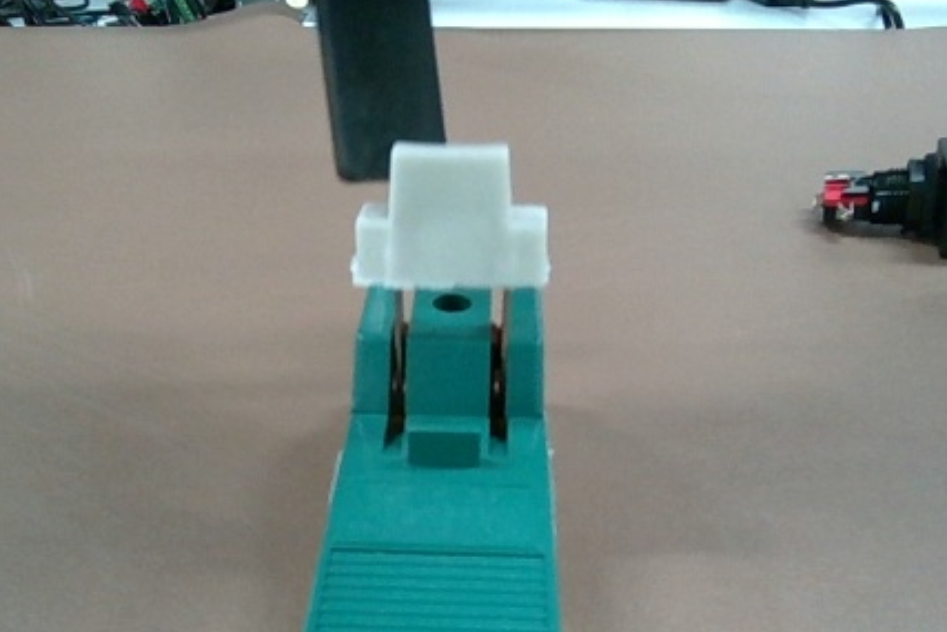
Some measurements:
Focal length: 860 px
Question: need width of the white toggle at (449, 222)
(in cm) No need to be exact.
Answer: 4 cm.

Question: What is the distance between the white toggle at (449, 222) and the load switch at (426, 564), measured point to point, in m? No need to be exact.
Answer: 0.07 m.

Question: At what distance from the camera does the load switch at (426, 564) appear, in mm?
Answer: 154 mm.

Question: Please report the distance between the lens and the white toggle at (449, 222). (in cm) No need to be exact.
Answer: 18 cm.

